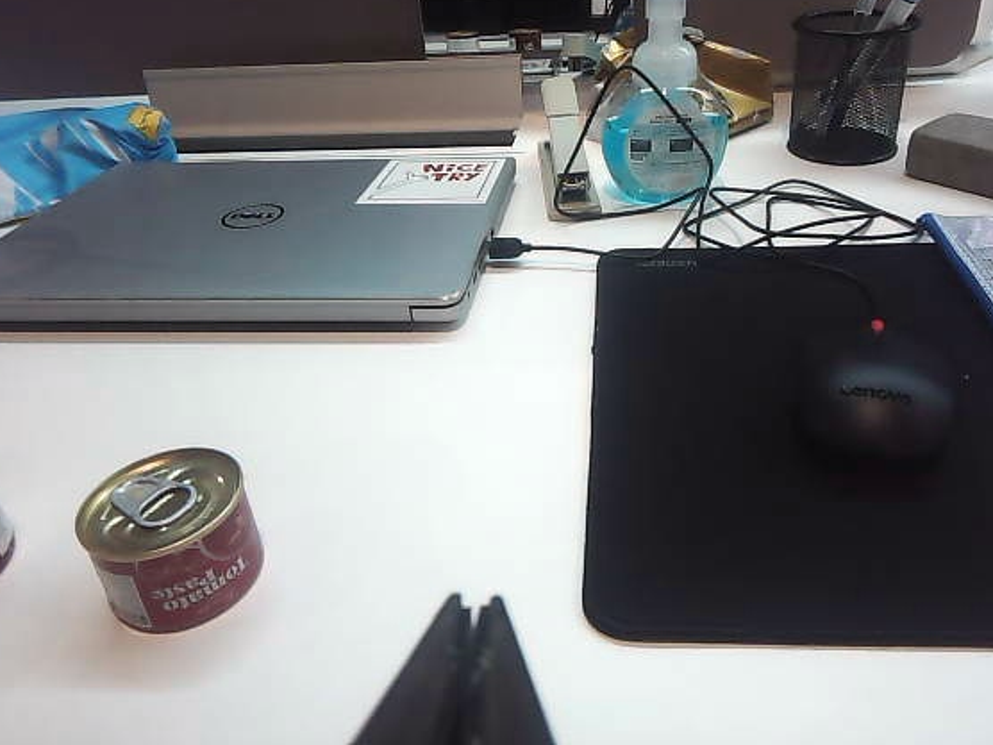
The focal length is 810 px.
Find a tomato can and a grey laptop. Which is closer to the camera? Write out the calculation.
Tomato can: at (168, 531), depth ≈ 26.8 cm
Grey laptop: at (367, 243), depth ≈ 49.1 cm
Compare the depths: 26.8 < 49.1
Answer: tomato can
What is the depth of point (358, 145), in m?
0.753
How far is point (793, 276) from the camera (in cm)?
46.5
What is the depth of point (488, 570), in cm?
29.2
